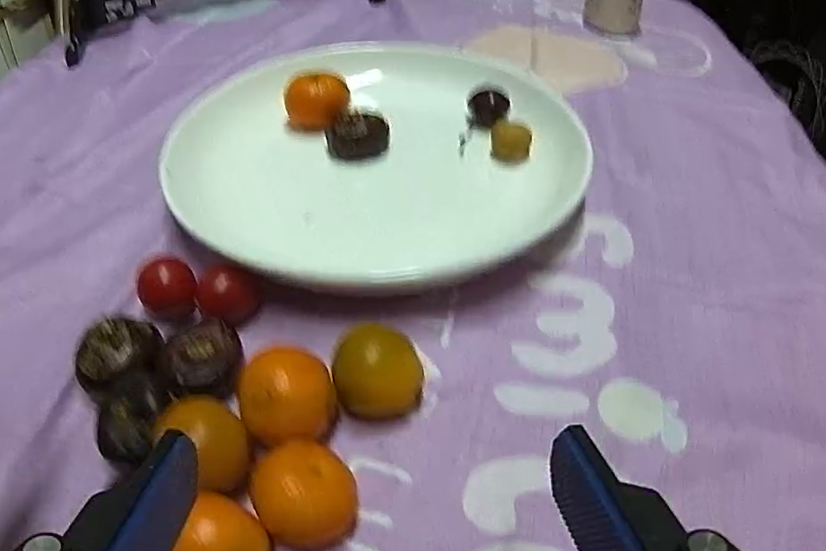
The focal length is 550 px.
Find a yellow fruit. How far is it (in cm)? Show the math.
Position in the image: (378, 371)
Endpoints: (378, 324), (378, 418)
Span in pixels = 418 - 324 = 94 px
Physical span ≈ 3.7 cm
Depth = focal length · physical span / span in pixels = 550 · 3.7 / 94 = 21.6 cm
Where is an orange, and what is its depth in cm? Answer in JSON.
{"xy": [303, 488], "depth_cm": 17.5}
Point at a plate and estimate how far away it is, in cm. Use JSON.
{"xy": [432, 213], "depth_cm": 30.4}
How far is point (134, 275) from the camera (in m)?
0.283
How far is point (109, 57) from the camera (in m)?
0.538
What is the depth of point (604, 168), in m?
0.336
